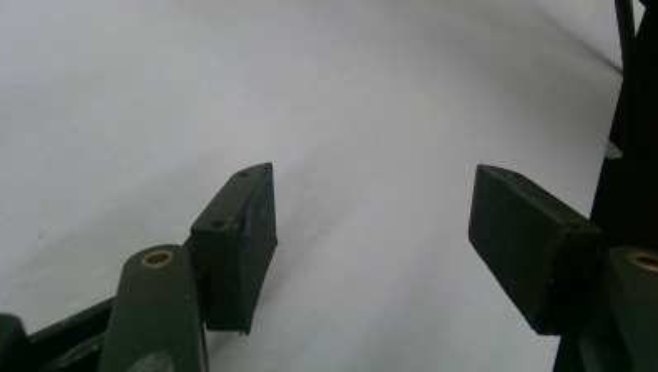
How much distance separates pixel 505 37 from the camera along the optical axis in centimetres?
27.6

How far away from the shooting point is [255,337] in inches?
4.90

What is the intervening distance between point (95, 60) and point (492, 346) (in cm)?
20.5

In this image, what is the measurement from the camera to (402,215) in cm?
16.9

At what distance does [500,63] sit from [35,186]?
0.274 meters

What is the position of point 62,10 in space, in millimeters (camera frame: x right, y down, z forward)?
(-110, -72, 150)

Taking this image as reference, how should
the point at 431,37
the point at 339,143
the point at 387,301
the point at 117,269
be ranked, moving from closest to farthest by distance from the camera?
the point at 117,269 < the point at 387,301 < the point at 339,143 < the point at 431,37

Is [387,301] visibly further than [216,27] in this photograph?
No

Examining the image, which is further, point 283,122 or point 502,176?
point 283,122

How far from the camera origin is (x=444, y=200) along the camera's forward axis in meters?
0.182

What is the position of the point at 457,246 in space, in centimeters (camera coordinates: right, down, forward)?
(6.2, 2.9, 17.3)

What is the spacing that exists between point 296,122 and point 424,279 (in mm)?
92

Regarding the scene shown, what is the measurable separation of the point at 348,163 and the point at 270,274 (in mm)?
64

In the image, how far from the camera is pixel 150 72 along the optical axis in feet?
0.502

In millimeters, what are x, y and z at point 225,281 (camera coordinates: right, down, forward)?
(-21, 19, 73)

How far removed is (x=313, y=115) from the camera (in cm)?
17.5

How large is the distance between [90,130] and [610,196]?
1.047 feet

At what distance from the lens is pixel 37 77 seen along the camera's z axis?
0.135m

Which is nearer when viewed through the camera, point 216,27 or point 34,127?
point 34,127

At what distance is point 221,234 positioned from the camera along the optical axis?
7.0 centimetres

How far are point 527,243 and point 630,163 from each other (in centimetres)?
28.1

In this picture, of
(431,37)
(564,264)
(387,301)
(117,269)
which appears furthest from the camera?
(431,37)

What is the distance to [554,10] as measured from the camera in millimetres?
326
